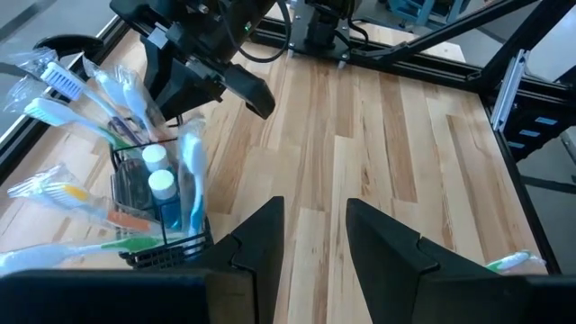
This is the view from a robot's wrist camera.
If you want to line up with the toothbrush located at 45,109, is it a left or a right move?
Left.
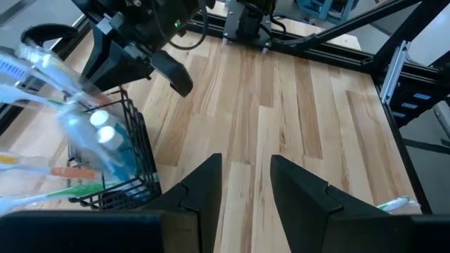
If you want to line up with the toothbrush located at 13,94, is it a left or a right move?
Left.
